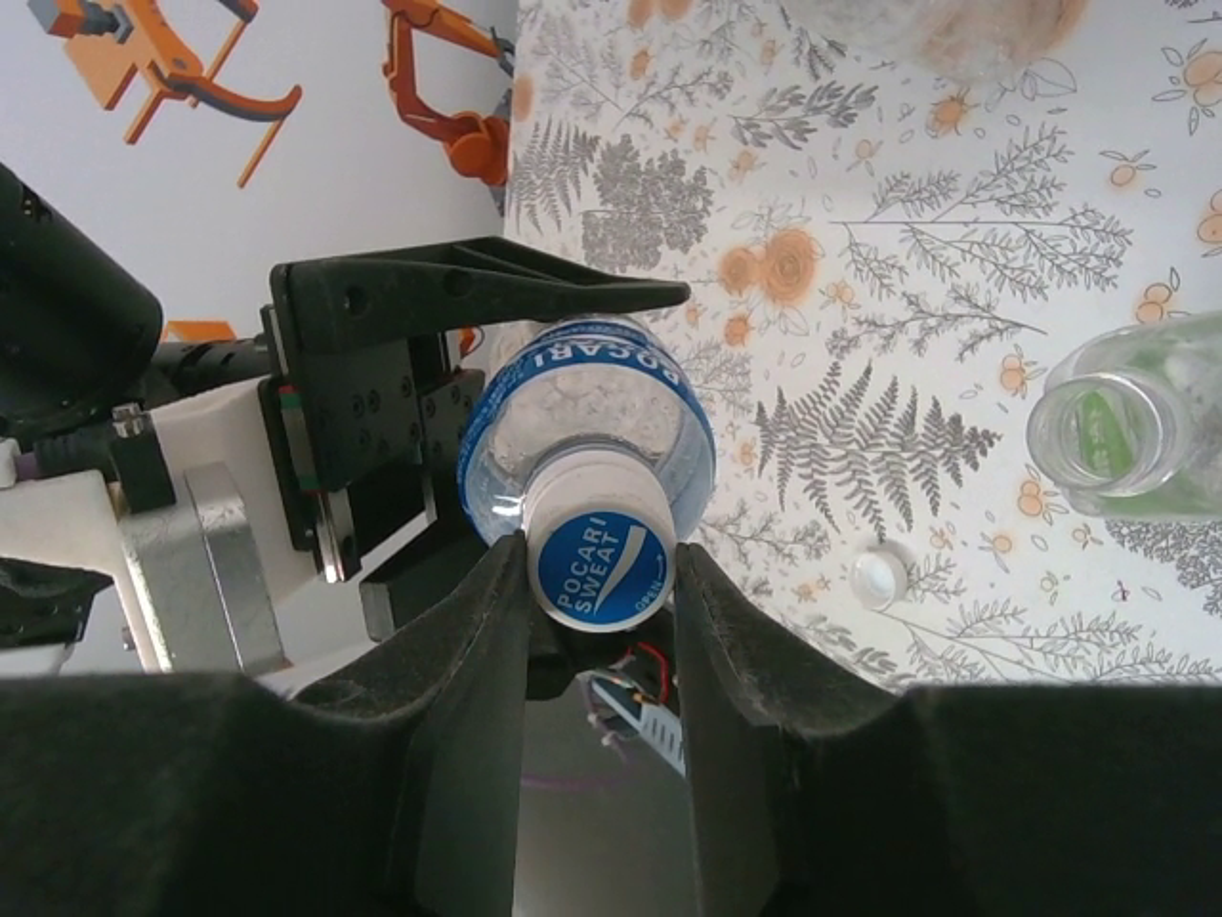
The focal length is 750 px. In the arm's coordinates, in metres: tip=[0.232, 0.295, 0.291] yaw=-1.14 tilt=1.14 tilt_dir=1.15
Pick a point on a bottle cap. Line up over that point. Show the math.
Bottle cap: pixel (602, 554)
Spot straight below the gripper: (1158, 460)
Offset right in the image ≈ 0.008 m (as if seen from straight overhead; perspective puts the point's pixel left of the landing spot)
Offset up in the image ≈ 0.002 m
Image right, in the arm's axes = (cos(yaw), sin(yaw)) = (cos(-1.14), sin(-1.14)) = (0.418, -0.909)
Image up, in the arm's axes = (-sin(yaw), cos(yaw)) = (0.909, 0.418)
Move = offset right × image right + offset up × image up = 0.008 × (0.418, -0.909) + 0.002 × (0.909, 0.418) = (0.005, -0.006) m
New position = tip + move = (0.232, 0.295) + (0.005, -0.006) = (0.237, 0.289) m
Length of the move = √(0.005² + (-0.006)²) = 0.008 m
Lined up already (within 0.02 m)? 0.008 < 0.02, so yes
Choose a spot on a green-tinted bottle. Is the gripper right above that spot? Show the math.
Green-tinted bottle: pixel (1129, 430)
Spot straight below the gripper: (1158, 460)
Offset right in the image ≈ 0.044 m (as if seen from straight overhead; perspective puts the point's pixel left of the landing spot)
Offset up in the image ≈ 0.022 m
Image right, in the arm's axes = (cos(yaw), sin(yaw)) = (cos(-1.14), sin(-1.14)) = (0.418, -0.909)
Image up, in the arm's axes = (-sin(yaw), cos(yaw)) = (0.909, 0.418)
Move = offset right × image right + offset up × image up = 0.044 × (0.418, -0.909) + 0.022 × (0.909, 0.418) = (0.038, -0.031) m
New position = tip + move = (0.232, 0.295) + (0.038, -0.031) = (0.270, 0.264) m
Length of the move = √(0.038² + (-0.031)²) = 0.049 m
Lined up (within 0.02 m)? 0.049 ≥ 0.02, so no
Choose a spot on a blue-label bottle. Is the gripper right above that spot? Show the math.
Blue-label bottle: pixel (573, 390)
Spot straight below the gripper: (1158, 460)
Offset right in the image ≈ -0.026 m
Offset up in the image ≈ 0.030 m
Image right, in the arm's axes = (cos(yaw), sin(yaw)) = (cos(-1.14), sin(-1.14)) = (0.418, -0.909)
Image up, in the arm's axes = (-sin(yaw), cos(yaw)) = (0.909, 0.418)
Move = offset right × image right + offset up × image up = -0.026 × (0.418, -0.909) + 0.030 × (0.909, 0.418) = (0.016, 0.036) m
New position = tip + move = (0.232, 0.295) + (0.016, 0.036) = (0.248, 0.331) m
Length of the move = √(0.016² + 0.036²) = 0.039 m
Lined up (within 0.02 m)? 0.039 ≥ 0.02, so no
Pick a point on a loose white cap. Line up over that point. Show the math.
Loose white cap: pixel (883, 574)
Spot straight below the gripper: (1158, 460)
Offset right in the image ≈ -0.125 m
Offset up in the image ≈ -0.076 m
Image right, in the arm's axes = (cos(yaw), sin(yaw)) = (cos(-1.14), sin(-1.14)) = (0.418, -0.909)
Image up, in the arm's axes = (-sin(yaw), cos(yaw)) = (0.909, 0.418)
Move = offset right × image right + offset up × image up = -0.125 × (0.418, -0.909) + (-0.076) × (0.909, 0.418) = (-0.121, 0.082) m
New position = tip + move = (0.232, 0.295) + (-0.121, 0.082) = (0.111, 0.377) m
Length of the move = √((-0.121)² + 0.082²) = 0.146 m
Lined up already (within 0.02 m)? 0.146 ≥ 0.02, so no
